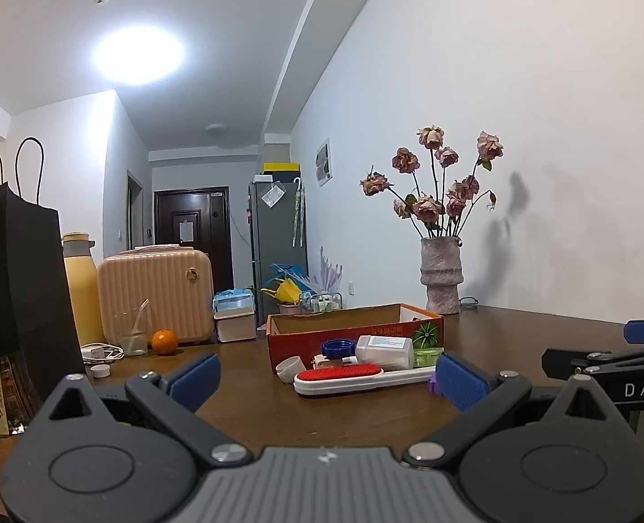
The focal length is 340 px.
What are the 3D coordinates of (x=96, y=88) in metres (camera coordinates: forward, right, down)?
(2.375, -2.155, -1.659)

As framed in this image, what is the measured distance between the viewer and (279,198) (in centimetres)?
343.4

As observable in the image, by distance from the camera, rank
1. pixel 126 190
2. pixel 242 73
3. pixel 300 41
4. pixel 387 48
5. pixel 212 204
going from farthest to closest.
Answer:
pixel 212 204
pixel 126 190
pixel 242 73
pixel 300 41
pixel 387 48

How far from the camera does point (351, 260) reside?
7.653ft

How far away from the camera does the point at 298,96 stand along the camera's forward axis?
10.029 ft

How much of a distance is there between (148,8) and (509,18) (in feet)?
7.145

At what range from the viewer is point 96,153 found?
8.091 feet

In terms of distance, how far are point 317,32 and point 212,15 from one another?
0.777 m

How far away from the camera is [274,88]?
120.82 inches

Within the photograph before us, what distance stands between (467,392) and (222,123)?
432.8 cm

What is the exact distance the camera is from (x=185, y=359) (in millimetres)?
655

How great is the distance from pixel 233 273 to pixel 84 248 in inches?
168.24

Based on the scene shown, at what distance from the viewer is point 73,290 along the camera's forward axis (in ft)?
2.206

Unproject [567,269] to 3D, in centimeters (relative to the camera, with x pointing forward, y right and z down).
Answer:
(72.8, 65.5, 1.7)

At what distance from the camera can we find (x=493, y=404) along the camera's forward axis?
74 mm

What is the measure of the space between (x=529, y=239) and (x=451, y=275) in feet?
0.881

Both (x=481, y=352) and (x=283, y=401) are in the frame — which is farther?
(x=481, y=352)

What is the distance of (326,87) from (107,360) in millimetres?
2604

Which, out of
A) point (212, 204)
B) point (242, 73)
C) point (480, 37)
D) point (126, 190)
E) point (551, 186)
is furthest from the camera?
point (212, 204)

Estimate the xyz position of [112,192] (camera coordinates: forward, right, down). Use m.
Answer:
(2.781, -2.031, -0.678)

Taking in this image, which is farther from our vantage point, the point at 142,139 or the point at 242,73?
the point at 142,139

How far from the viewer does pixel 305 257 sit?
3.497 m

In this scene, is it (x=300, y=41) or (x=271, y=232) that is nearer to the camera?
(x=300, y=41)
